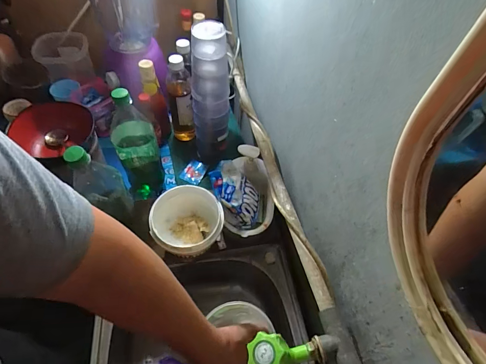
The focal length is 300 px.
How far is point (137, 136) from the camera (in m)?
0.602
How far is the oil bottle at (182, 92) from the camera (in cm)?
77.5
